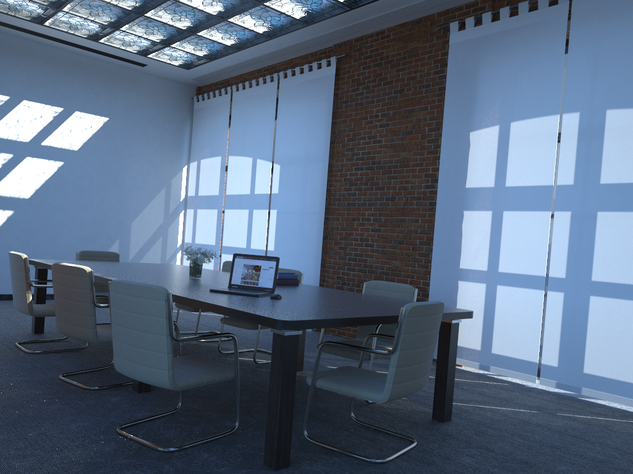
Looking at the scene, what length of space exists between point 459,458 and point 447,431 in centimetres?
47

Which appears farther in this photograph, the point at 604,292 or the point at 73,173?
the point at 73,173

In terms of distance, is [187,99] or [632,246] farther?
[187,99]

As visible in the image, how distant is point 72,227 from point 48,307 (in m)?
4.07

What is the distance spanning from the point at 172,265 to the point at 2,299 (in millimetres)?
3321

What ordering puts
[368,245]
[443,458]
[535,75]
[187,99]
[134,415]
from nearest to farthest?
[443,458] < [134,415] < [535,75] < [368,245] < [187,99]

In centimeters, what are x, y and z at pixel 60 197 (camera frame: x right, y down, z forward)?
(-412, -99, 882)

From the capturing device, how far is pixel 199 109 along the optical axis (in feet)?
33.0

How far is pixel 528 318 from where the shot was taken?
210 inches

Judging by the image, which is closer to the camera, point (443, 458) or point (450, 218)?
point (443, 458)

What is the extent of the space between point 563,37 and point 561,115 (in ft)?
2.74

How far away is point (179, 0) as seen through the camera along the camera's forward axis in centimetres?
660

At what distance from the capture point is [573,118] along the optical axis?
5084mm

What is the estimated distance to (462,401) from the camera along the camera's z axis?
4.53 meters

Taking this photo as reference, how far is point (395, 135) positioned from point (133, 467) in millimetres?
5089

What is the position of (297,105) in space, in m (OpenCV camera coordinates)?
(-0.28, -2.24, 8.01)

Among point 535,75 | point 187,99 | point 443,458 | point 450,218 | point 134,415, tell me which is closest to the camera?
point 443,458

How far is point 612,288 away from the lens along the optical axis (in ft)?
15.7

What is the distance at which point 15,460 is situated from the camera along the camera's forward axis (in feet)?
9.09

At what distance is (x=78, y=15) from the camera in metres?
7.29

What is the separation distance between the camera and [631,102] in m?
4.73

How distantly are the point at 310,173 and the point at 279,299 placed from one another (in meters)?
4.25

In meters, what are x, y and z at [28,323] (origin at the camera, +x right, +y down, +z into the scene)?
(-3.46, 0.78, 6.57)
